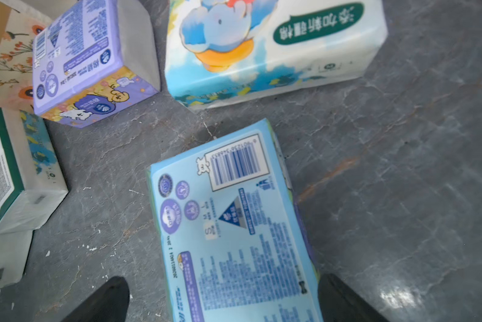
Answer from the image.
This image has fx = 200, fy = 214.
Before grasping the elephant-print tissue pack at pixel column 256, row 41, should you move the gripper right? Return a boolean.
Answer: True
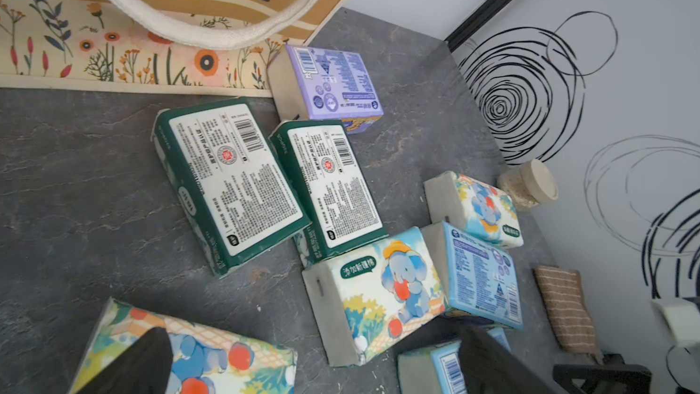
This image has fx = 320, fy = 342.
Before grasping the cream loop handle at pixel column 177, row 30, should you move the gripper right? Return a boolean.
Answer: False
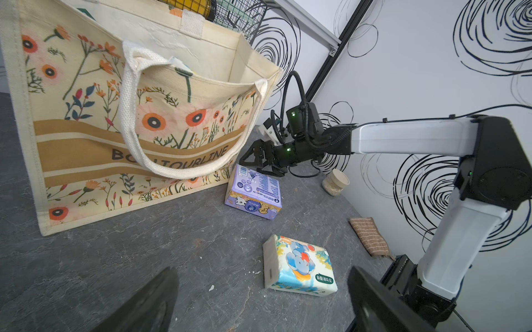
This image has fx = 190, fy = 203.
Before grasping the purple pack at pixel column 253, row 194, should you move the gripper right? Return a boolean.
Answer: False
